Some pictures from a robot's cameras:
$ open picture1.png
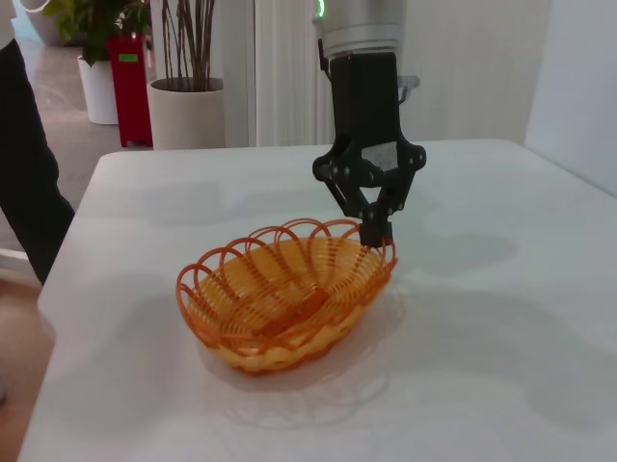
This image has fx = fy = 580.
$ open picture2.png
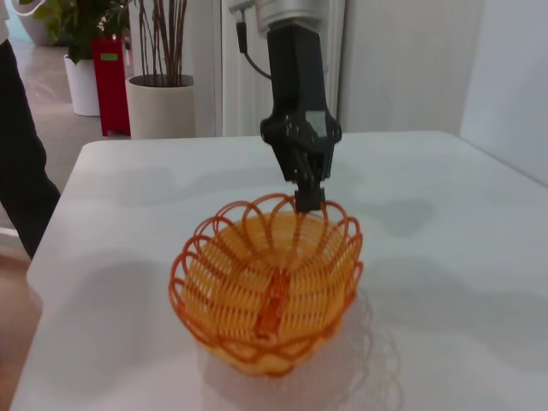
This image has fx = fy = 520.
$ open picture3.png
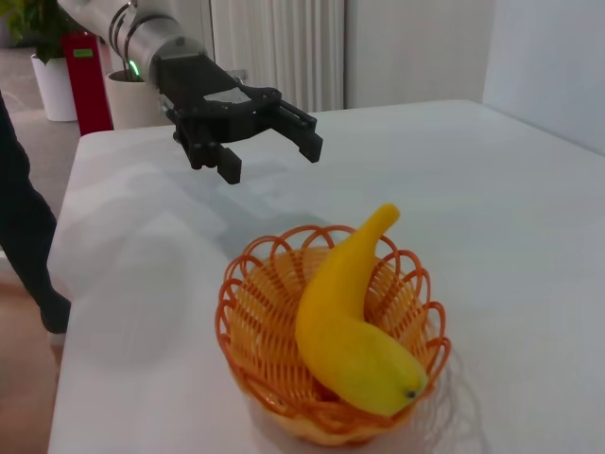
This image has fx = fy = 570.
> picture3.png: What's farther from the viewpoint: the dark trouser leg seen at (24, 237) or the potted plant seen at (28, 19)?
potted plant
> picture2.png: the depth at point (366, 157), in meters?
0.76
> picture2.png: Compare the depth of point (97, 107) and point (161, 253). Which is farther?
point (97, 107)
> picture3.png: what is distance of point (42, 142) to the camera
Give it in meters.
3.08
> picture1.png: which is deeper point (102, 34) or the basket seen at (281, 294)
point (102, 34)
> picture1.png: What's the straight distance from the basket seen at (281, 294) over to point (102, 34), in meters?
2.98
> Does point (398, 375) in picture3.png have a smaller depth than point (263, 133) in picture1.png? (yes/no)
yes
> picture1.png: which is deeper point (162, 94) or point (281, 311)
point (162, 94)
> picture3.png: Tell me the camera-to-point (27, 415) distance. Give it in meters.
1.32
